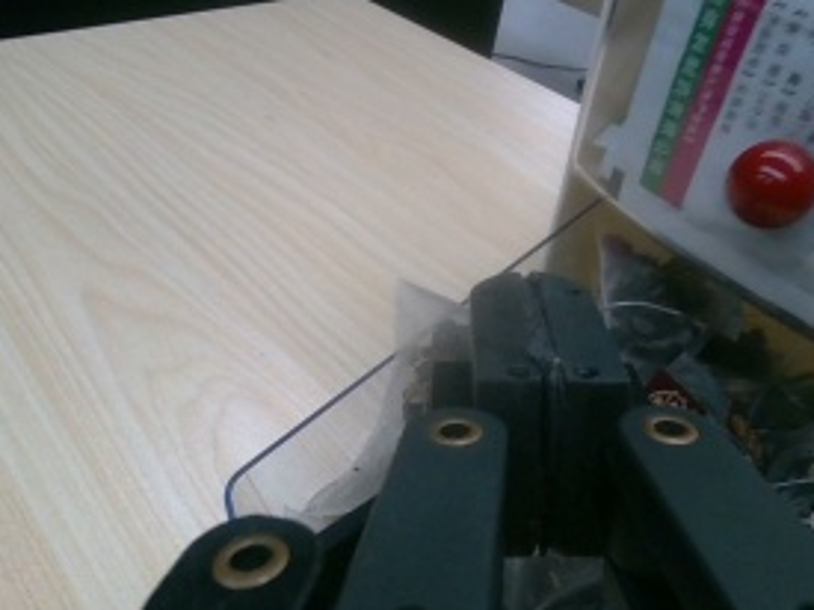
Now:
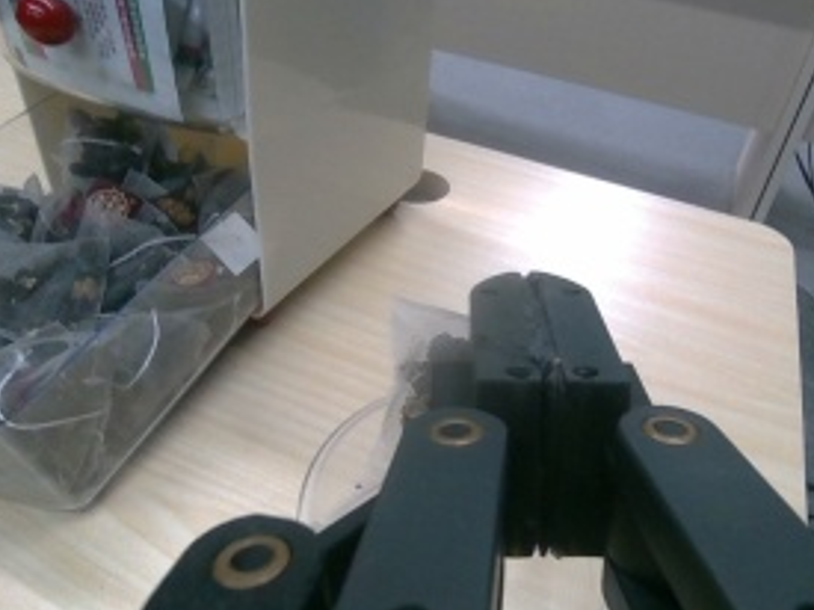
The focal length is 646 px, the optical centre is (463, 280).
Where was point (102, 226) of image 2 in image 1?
hidden
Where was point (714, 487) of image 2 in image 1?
on the gripper
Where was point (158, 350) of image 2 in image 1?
out of view
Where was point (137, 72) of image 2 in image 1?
out of view
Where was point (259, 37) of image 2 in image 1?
out of view
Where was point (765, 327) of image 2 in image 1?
out of view
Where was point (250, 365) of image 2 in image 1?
out of view
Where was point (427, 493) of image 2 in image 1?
on the gripper
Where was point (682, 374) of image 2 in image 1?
out of view
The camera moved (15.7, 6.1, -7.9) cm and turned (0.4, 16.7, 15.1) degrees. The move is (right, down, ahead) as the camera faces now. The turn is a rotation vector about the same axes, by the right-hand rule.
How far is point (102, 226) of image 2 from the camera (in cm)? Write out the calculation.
Match in image 1: hidden, so can't triangulate
Depth by eye ≈ 25.8 cm
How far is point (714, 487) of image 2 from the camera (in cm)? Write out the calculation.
Match in image 1: it moves with the camera, so can't triangulate
Depth by eye ≈ 6.3 cm
